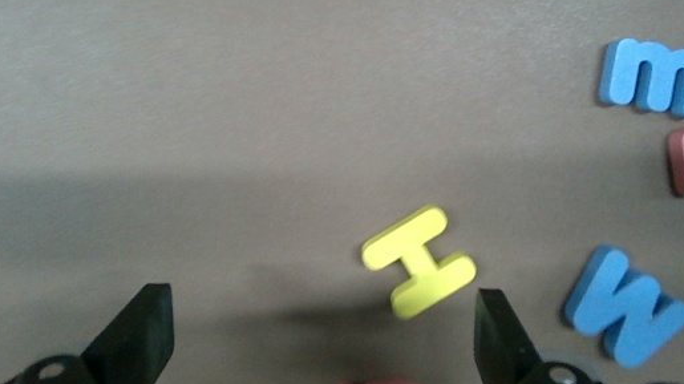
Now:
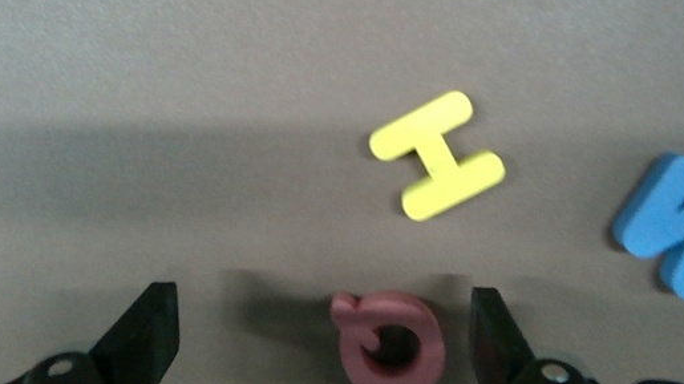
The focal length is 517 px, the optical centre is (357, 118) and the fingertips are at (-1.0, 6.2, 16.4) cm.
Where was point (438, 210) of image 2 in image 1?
[423, 308]
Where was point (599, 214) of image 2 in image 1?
[553, 300]
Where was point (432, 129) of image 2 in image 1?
[415, 241]
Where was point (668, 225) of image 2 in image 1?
[607, 305]
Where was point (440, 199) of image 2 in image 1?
[423, 298]
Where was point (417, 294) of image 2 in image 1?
[409, 378]
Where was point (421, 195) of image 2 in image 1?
[407, 296]
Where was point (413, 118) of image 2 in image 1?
[399, 232]
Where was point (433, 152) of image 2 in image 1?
[416, 258]
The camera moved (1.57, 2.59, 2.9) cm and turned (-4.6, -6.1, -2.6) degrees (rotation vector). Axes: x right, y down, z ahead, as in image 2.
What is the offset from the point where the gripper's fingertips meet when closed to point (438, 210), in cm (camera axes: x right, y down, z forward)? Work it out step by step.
Same point in image 1: (423, 308)
Lens distortion: small
With the camera's turn undone = (423, 308) rotated by (4.6, 6.1, 2.6) degrees = (470, 269)
Shift in y = 269 - 210 = 59 px
Pixels from centre = 269 - 118 = 151 px
Depth = (focal length * move down - pixels from centre * move ahead) / shift = (517 * 2.59 - 151 * 2.9) / 59 = (1339.03 - 437.9) / 59 = 901.13 / 59 = 15.3 cm
Right of the camera = (x - centre x) * depth / focal length = (438 - 357) * 15.3 / 517 = 2.4 cm
Down from the camera = (y - centre y) * depth / focal length = (210 - 118) * 15.3 / 517 = 2.7 cm
Offset = (right, down, depth) - fingertips = (2.4, 2.7, 15.3) - (-1.0, 6.2, 16.4) = (3.4, -3.5, -1.1) cm
Between the fingers? no
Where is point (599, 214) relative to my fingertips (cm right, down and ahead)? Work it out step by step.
Same point in image 1: (553, 300)
Lens distortion: small
With the camera's turn undone = (553, 300) rotated by (4.6, 6.1, 2.6) degrees = (605, 272)
Shift in y = 272 - 214 = 58 px
Pixels from centre = 272 - 118 = 154 px
Depth = (focal length * move down - pixels from centre * move ahead) / shift = (517 * 2.59 - 154 * 2.9) / 58 = (1339.03 - 446.6) / 58 = 892.43 / 58 = 15.4 cm
Right of the camera = (x - centre x) * depth / focal length = (599 - 357) * 15.4 / 517 = 7.2 cm
Down from the camera = (y - centre y) * depth / focal length = (214 - 118) * 15.4 / 517 = 2.9 cm
Offset = (right, down, depth) - fingertips = (7.2, 2.9, 15.4) - (-1.0, 6.2, 16.4) = (8.2, -3.3, -1.0) cm
Between the fingers? no
